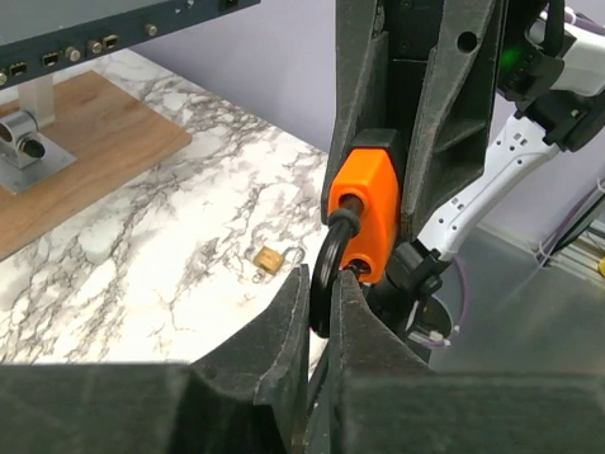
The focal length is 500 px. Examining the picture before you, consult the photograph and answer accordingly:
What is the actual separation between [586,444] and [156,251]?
694 millimetres

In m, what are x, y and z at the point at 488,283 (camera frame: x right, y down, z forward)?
(0.316, 0.096, 0.820)

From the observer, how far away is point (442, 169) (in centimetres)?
21.4

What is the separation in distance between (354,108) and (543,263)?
820 millimetres

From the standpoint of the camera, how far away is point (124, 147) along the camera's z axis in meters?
0.78

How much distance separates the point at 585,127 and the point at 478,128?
1.260 feet

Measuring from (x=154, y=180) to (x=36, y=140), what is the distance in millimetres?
162

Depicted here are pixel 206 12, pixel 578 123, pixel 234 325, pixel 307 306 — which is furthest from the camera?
pixel 234 325

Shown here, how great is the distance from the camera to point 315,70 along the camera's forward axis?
2.903ft

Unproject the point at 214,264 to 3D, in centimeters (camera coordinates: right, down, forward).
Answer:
(-12.0, 5.2, 70.2)

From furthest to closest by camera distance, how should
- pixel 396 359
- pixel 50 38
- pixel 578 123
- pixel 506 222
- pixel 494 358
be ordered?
pixel 506 222 → pixel 494 358 → pixel 578 123 → pixel 50 38 → pixel 396 359

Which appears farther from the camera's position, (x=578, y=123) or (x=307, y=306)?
(x=578, y=123)

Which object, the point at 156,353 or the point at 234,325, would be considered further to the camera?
the point at 234,325

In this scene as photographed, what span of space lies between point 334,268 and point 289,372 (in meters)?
0.07

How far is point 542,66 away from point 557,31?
2.5cm

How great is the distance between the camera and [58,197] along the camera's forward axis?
2.271 feet

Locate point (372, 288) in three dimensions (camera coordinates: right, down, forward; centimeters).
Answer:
(10.1, 8.8, 71.3)

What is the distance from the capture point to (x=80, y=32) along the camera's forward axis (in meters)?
0.45

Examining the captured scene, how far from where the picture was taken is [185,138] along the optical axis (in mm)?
837

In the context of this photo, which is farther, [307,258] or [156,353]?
[307,258]

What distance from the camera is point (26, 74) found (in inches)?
17.12

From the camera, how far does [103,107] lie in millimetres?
829

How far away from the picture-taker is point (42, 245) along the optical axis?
651 millimetres
